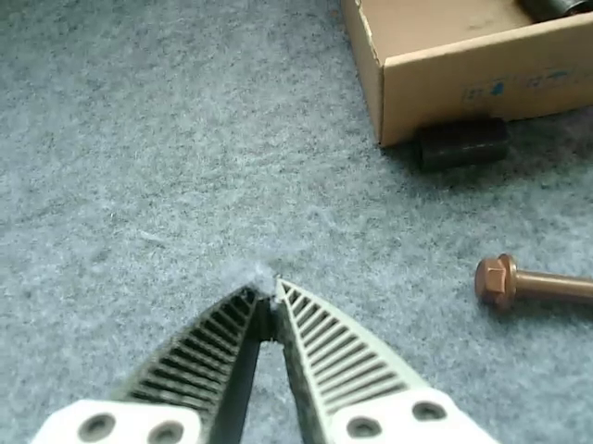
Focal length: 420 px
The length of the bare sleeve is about 1.4 in.
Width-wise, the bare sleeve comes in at 0.7 in.
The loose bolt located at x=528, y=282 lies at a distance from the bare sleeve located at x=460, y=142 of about 2.4 in.
